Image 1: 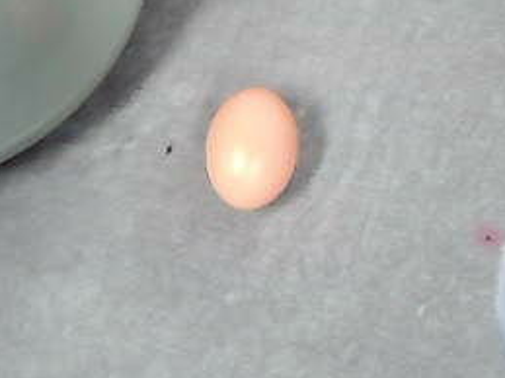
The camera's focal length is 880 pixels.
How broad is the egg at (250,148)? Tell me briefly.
Somewhere near 4.3 cm.

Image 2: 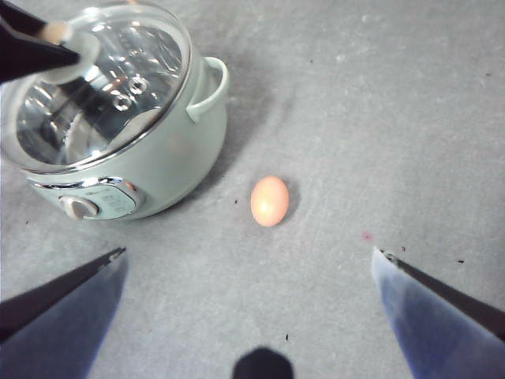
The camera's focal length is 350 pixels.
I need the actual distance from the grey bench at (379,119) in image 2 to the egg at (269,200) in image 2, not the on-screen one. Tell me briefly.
Around 17.6 cm.

